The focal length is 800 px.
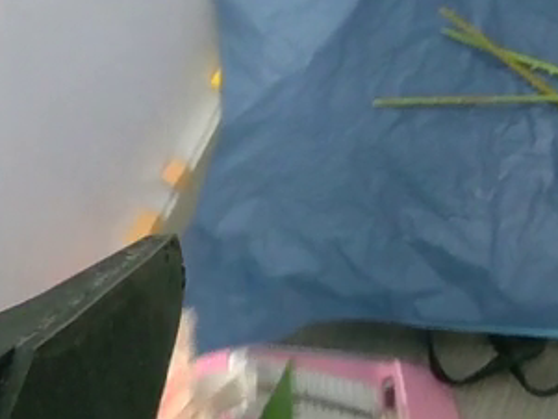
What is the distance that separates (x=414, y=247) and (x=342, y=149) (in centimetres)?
14.1

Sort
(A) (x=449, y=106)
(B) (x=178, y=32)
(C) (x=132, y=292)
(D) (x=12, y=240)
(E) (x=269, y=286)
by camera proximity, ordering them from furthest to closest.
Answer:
(B) (x=178, y=32), (D) (x=12, y=240), (A) (x=449, y=106), (E) (x=269, y=286), (C) (x=132, y=292)

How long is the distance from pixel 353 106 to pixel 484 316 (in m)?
0.261

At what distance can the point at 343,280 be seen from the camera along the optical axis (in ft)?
1.980

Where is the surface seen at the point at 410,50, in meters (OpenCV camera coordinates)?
(0.120, -0.144, 0.712)

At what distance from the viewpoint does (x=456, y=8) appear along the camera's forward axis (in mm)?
700

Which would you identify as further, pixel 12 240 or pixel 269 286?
pixel 12 240

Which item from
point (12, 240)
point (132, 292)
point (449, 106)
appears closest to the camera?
point (132, 292)

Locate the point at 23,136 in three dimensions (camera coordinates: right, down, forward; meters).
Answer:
(-0.213, -0.063, 0.717)

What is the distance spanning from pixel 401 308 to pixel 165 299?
419 millimetres

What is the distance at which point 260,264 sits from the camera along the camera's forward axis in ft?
2.126

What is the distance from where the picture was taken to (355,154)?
0.692m

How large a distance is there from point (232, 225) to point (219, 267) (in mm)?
49

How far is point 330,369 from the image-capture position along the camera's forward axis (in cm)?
49.3

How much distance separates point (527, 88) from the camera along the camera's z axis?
2.038ft

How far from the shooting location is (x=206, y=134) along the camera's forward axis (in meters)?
0.839

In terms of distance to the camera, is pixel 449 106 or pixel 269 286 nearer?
pixel 269 286

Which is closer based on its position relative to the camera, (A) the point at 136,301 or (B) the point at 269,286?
(A) the point at 136,301

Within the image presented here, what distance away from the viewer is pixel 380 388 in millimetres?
522

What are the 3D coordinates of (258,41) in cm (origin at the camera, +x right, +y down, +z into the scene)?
(-1.8, -16.6, 79.5)

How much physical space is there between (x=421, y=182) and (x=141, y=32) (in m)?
0.316

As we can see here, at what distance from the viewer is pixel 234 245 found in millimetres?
674
